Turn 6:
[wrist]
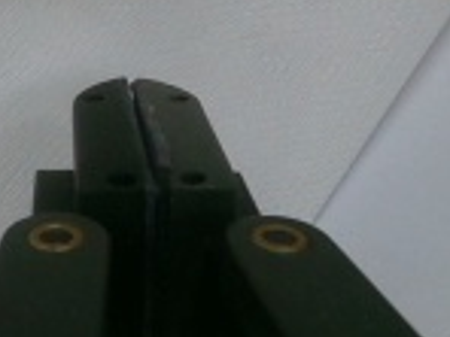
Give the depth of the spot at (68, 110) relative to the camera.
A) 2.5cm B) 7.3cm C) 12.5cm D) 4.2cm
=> C
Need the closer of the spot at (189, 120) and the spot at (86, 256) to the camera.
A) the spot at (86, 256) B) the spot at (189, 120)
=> A
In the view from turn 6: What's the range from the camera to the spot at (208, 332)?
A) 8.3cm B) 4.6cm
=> A
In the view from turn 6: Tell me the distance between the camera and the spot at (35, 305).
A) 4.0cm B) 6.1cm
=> B
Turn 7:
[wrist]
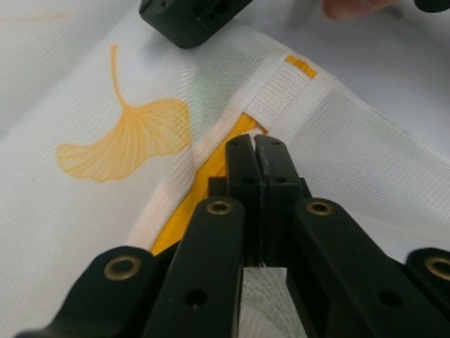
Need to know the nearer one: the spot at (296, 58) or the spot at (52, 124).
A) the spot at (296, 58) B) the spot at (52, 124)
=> B
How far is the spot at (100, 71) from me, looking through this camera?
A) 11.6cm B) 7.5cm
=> A
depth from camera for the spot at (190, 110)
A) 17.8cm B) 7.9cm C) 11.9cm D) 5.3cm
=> C
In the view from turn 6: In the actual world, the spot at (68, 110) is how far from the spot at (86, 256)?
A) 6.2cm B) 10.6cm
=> A
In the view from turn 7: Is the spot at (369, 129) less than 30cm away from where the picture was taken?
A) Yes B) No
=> A
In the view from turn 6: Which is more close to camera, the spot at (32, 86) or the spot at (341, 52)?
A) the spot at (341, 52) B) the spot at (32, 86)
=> B
